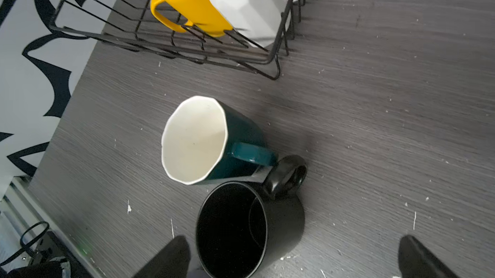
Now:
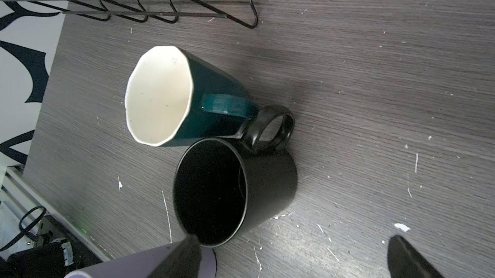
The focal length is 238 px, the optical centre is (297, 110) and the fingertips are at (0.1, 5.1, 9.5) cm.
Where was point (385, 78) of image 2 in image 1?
[389, 140]
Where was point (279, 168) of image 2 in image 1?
[292, 213]
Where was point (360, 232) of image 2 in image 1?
out of view
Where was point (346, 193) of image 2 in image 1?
[349, 242]
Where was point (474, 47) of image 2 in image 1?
[466, 124]
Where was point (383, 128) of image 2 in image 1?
[386, 185]
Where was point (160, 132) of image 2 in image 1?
[192, 172]
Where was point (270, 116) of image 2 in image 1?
[289, 166]
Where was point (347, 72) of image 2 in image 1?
[356, 130]
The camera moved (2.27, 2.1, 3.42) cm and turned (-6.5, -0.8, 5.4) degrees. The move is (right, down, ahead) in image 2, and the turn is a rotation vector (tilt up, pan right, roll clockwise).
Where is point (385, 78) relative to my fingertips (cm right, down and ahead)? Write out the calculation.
Same point in image 1: (389, 140)
Lens distortion: small, but non-square pixels can throw off triangulation
Estimated depth ≈ 24.2 cm
Right of the camera ≈ 8.9 cm
Down from the camera ≈ -3.0 cm
From the fingertips = (right, down, depth) - fingertips = (8.9, -3.0, 24.2) - (0.1, 5.1, 9.5) = (8.8, -8.1, 14.7) cm
Would closing now pinch that exact spot? no
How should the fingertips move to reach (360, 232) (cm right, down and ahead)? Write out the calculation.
Same point in image 1: out of view, so can't triangulate
Estimated depth ≈ 23.4 cm
Right of the camera ≈ 6.2 cm
Down from the camera ≈ 11.2 cm
From the fingertips = (right, down, depth) - fingertips = (6.2, 11.2, 23.4) - (0.1, 5.1, 9.5) = (6.1, 6.1, 13.9) cm
Would closing now pinch that exact spot? no
